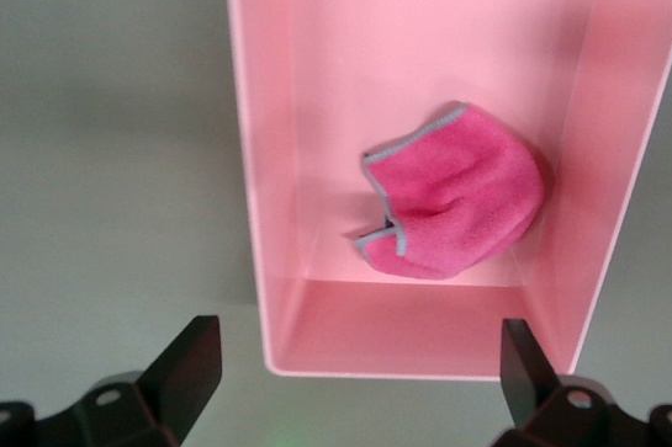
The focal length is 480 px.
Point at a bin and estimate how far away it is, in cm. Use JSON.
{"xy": [622, 154], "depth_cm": 31.4}
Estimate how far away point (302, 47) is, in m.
0.36
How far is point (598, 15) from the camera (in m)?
0.34
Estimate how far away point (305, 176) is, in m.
0.41
